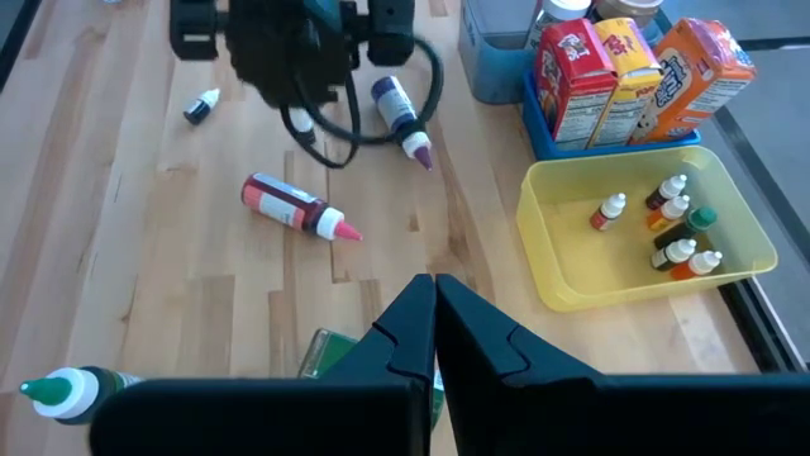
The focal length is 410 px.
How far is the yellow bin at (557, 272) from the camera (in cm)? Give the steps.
Real size ≈ 19.1 cm
Edges: (522, 241), (750, 209)
Size in pixels = √((750 - 522)² + (241 - 209)²) = 230 px
Depth = focal length × real size / size in pixels = 410 × 19.1 / 230 = 34.0 cm
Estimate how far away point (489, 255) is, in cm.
39.0
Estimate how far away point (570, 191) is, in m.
0.406
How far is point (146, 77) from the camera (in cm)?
47.9
